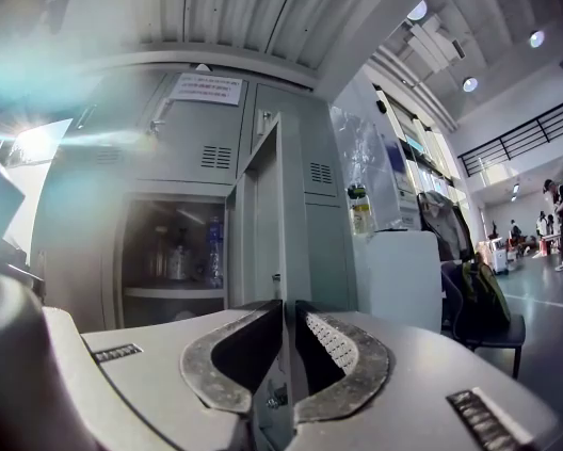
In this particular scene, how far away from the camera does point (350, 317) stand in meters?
0.082

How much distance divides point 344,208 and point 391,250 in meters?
0.195

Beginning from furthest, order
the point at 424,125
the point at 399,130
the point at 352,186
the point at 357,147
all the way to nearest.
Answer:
the point at 424,125 > the point at 399,130 > the point at 357,147 > the point at 352,186

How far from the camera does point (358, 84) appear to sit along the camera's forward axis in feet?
5.426

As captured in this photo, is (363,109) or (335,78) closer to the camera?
(335,78)

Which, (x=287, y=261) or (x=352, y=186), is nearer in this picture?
(x=287, y=261)

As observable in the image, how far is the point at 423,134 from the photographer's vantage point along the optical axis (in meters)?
3.056

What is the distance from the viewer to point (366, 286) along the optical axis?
0.394m

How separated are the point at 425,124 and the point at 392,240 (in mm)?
5762

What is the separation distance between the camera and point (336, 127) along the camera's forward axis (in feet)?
2.098

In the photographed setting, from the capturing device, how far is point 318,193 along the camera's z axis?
1.447 feet

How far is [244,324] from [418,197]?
2.118m

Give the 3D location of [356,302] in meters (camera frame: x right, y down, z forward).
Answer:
(0.210, 0.220, 0.407)

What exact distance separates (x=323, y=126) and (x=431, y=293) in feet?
2.585

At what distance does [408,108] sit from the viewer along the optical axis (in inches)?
115.77

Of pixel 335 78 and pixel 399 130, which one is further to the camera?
pixel 399 130

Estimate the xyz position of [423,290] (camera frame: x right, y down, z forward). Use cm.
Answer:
(53.2, 25.2, 45.9)

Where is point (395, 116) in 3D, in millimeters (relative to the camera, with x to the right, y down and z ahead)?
(2203, -2138, 2356)

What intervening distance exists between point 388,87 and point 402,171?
3.029 metres

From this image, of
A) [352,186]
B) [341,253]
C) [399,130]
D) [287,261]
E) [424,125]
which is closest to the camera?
[287,261]

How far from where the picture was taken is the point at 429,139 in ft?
10.273

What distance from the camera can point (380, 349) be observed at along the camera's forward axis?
51 millimetres

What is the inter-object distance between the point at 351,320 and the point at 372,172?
0.771 meters
